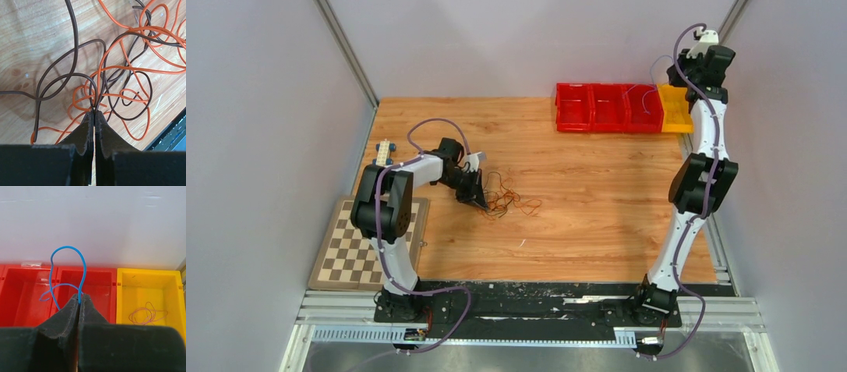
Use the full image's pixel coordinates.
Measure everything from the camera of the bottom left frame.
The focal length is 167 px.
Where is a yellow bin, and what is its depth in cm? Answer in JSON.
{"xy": [148, 271], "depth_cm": 32.8}
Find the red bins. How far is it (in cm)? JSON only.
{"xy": [2, 268], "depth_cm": 36.3}
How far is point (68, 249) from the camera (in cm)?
30.9
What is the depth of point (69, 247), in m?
0.285
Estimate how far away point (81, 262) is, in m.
0.343
